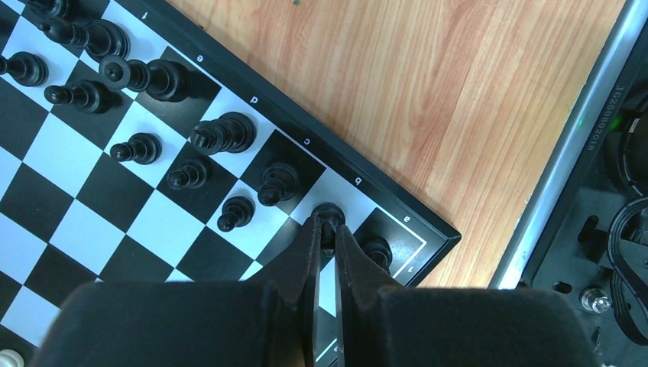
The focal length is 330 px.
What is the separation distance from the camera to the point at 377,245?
0.549ft

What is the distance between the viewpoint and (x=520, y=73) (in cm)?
16.5

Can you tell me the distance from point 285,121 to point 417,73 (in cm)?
7.2

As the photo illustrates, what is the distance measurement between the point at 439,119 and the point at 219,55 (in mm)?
114

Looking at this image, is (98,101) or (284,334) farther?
(98,101)

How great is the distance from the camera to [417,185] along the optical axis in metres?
0.18

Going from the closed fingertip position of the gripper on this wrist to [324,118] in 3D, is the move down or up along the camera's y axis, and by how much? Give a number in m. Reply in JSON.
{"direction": "up", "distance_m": 0.055}

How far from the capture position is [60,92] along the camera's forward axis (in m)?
0.14

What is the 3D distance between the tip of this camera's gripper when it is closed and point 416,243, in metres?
0.05

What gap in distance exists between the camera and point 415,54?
0.542 feet

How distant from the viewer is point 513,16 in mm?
160

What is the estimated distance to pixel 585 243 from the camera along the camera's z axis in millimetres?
176

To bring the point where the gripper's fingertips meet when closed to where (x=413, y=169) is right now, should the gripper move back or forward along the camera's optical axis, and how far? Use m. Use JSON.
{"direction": "forward", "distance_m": 0.029}

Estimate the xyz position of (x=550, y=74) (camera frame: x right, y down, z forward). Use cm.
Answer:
(11.1, -5.7, 16.5)

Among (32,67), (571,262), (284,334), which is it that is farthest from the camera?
(571,262)

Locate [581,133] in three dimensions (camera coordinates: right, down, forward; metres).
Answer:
(0.131, -0.028, 0.170)

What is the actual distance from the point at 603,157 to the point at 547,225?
43 mm

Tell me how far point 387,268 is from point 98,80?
0.17m

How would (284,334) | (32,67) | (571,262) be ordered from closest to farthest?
(284,334)
(32,67)
(571,262)

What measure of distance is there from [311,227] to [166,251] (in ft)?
0.31

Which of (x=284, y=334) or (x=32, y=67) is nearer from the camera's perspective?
(x=284, y=334)

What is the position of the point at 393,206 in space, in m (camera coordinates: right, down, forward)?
(0.032, 0.010, 0.166)

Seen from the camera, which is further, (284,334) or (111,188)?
(111,188)

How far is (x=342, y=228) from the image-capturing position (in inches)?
5.11

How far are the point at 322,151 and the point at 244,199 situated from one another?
0.05 metres

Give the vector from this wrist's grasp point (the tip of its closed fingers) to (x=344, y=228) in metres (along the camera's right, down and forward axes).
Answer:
(0.006, -0.002, -0.019)

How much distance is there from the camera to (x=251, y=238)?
0.17 metres
